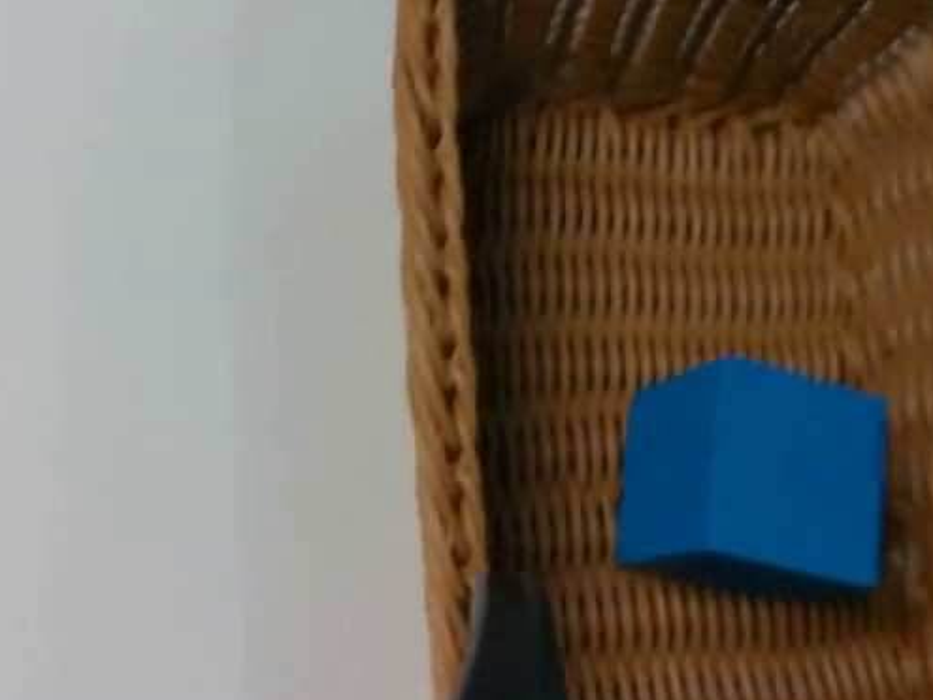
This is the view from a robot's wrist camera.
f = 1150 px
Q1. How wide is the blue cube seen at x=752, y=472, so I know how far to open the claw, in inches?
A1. 2.9 inches

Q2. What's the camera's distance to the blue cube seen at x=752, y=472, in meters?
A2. 0.304 meters

